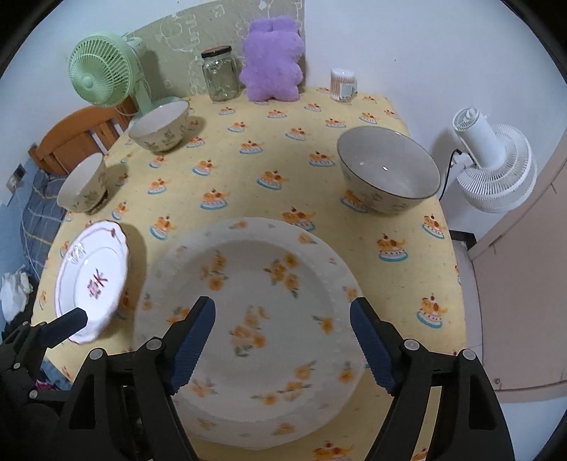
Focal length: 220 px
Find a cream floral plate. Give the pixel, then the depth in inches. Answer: (269, 248), 7.9 in
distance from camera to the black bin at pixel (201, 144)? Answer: no black bin in view
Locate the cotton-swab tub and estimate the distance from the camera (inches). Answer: (342, 85), 14.6 in
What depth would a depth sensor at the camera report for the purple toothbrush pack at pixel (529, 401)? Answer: not found
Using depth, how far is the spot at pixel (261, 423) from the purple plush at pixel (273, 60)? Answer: approx. 21.8 in
